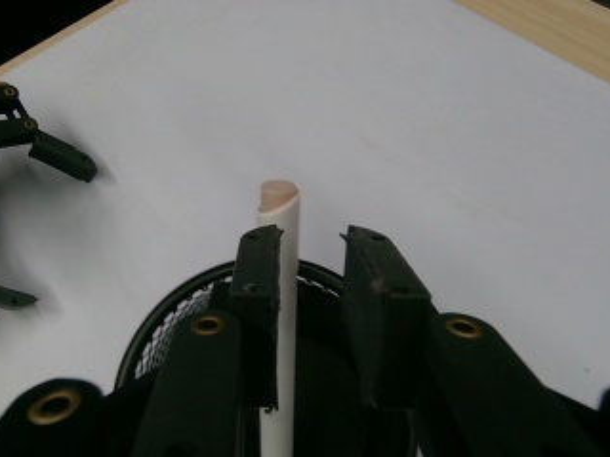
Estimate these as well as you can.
Depth to the spot at 447,176, please. Give it in meters. Leave out the unit.

0.266

If you measured from the camera, would the spot at 542,376 or the spot at 317,92 be closer?

spot at 542,376

Could you check if the spot at 401,31 is closer to the camera than 0.7 m? (yes/no)

Yes

Looking at this photo, what's the depth of the spot at 250,107, in meters? Leave out the unit.

0.296

Is the spot at 464,109 more than 0.2 m from where the picture was taken? (yes/no)

Yes

Camera distance of the spot at 117,130, in meters? Leave out the unit.

0.292

How far does the spot at 464,109 sit from the spot at 542,376, in meters? Leave out the unit.

0.172

